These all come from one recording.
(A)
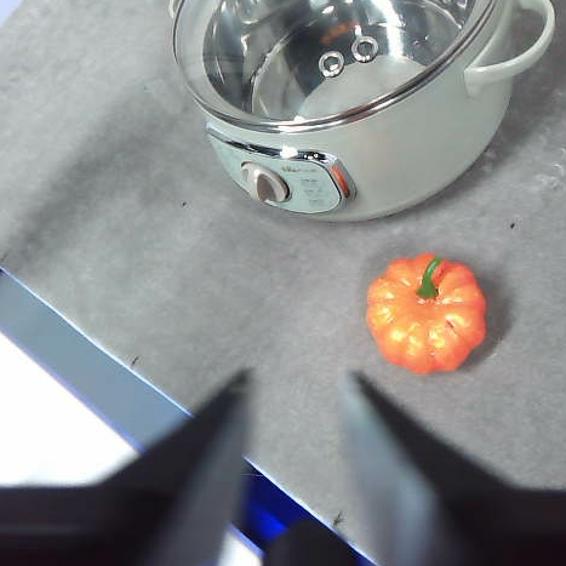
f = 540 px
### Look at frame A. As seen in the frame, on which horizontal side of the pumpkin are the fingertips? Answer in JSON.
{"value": "left"}

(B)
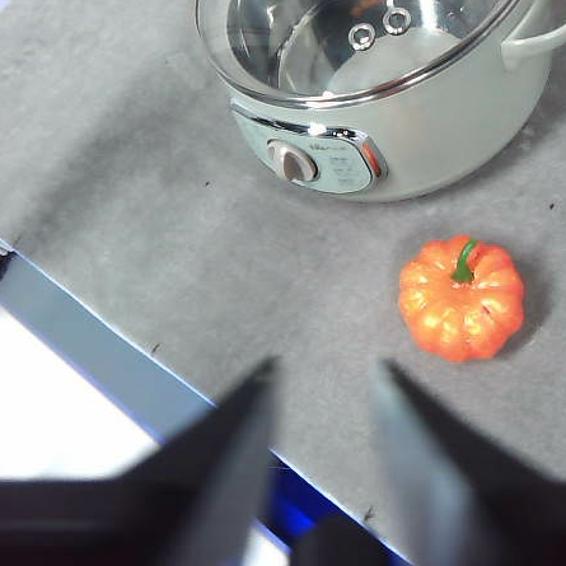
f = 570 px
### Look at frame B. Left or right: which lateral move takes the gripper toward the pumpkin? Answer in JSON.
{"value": "right"}

